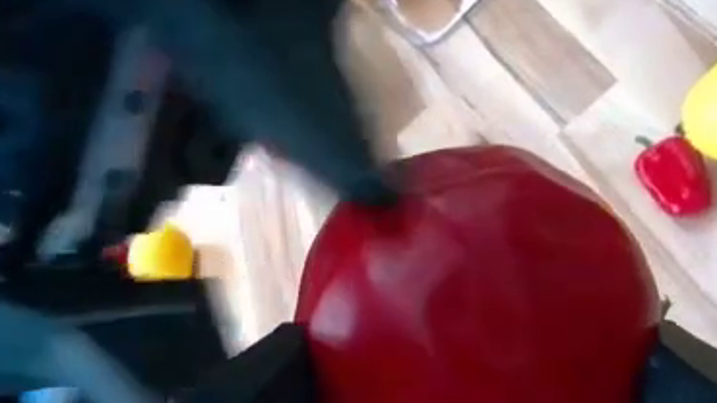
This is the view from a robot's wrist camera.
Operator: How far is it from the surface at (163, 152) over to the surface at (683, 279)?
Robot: Looks like 215 mm.
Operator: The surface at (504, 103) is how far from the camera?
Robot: Somewhere near 384 mm.
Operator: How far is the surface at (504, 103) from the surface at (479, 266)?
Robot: ~313 mm
